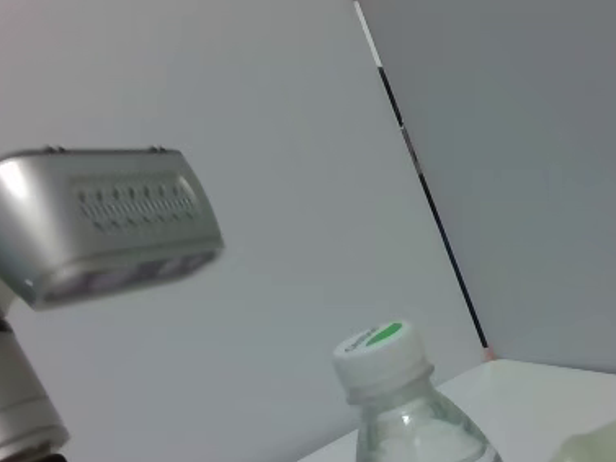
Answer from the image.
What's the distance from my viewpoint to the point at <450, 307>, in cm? Approx. 89.9 cm
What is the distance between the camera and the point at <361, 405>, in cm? Approx. 34.8 cm
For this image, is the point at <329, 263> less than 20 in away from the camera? No
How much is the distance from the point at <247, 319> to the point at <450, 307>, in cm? Approx. 18.9 cm
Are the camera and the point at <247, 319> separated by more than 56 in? No
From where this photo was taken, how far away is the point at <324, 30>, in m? Approx. 0.864 m
